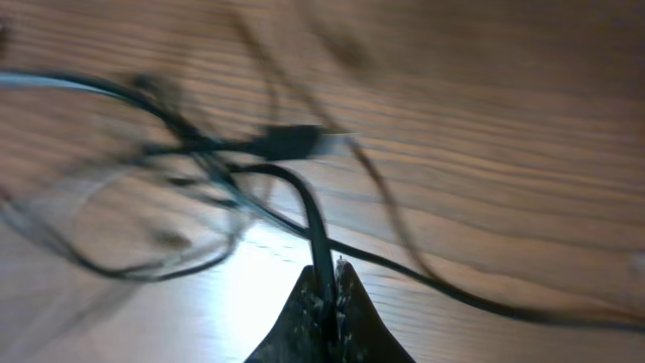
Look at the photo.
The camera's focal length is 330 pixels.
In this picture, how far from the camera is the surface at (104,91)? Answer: 20.6 centimeters.
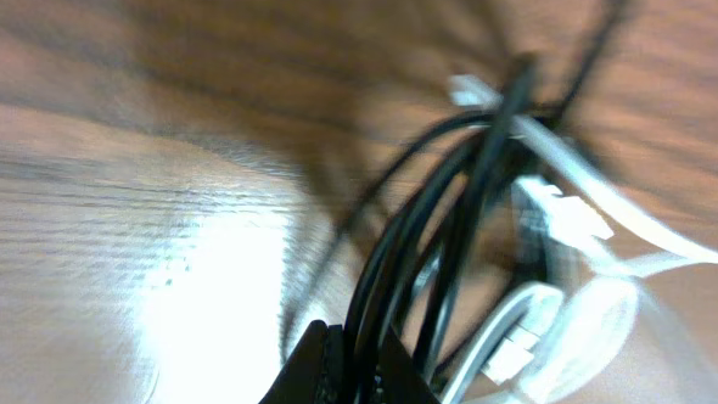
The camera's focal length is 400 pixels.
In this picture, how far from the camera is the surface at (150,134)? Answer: 12.1 centimeters.
